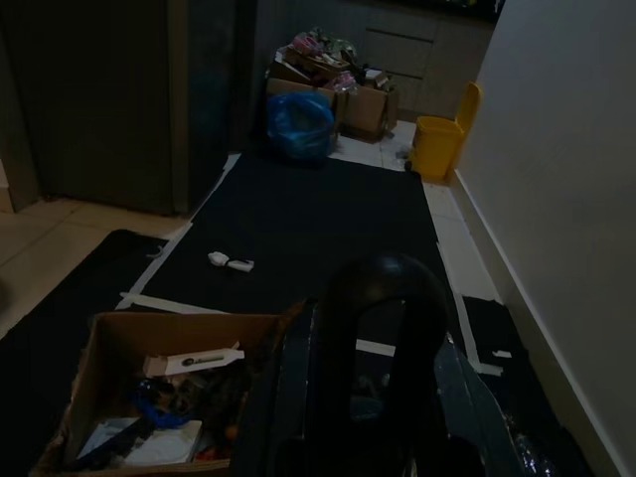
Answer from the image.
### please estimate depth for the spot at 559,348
99.9 cm

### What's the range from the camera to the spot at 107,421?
74.4 cm

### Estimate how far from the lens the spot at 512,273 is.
128.1 cm

